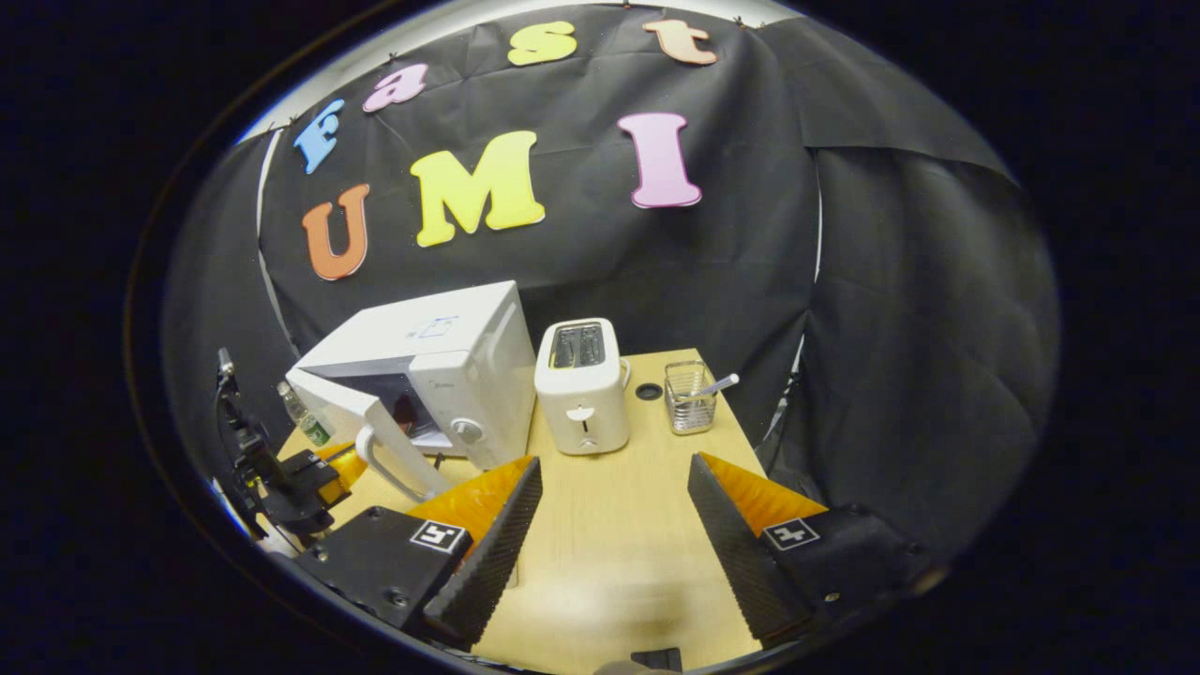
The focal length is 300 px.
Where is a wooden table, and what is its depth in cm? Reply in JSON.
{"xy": [619, 534], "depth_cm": 31.4}
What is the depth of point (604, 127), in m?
0.54
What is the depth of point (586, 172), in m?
0.59
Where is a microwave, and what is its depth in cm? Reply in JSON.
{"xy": [441, 342], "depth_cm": 34.3}
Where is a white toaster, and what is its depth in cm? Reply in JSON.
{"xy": [581, 389], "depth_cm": 38.4}
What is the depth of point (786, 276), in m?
0.69
